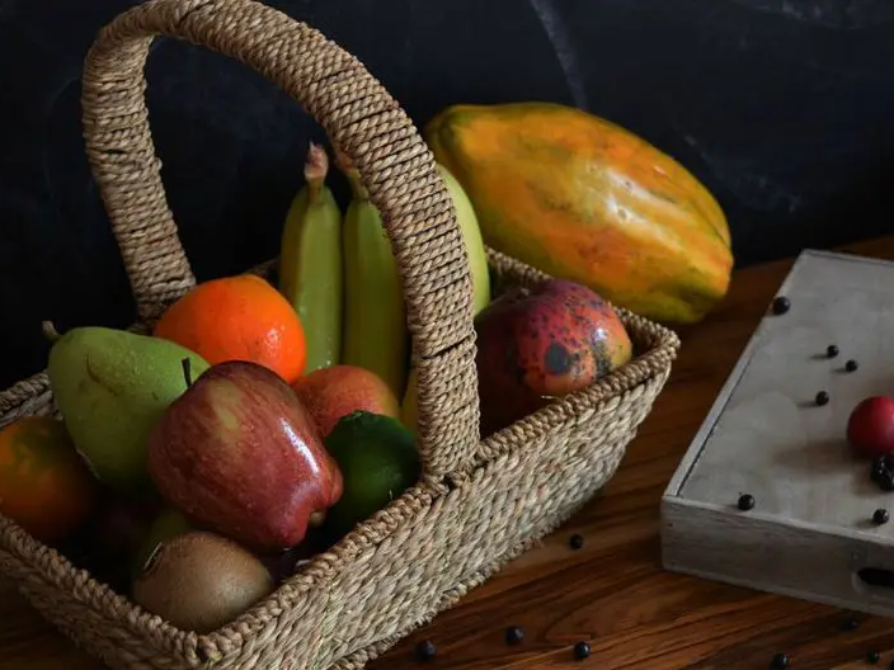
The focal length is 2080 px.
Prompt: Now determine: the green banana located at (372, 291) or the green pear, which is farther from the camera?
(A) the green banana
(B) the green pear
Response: (A)

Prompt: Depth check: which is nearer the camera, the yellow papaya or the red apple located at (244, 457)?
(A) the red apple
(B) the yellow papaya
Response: (A)

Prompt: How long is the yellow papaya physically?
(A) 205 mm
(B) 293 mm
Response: (A)

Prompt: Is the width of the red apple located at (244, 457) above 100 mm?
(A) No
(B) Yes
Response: (A)

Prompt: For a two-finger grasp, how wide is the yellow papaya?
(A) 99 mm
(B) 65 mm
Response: (A)

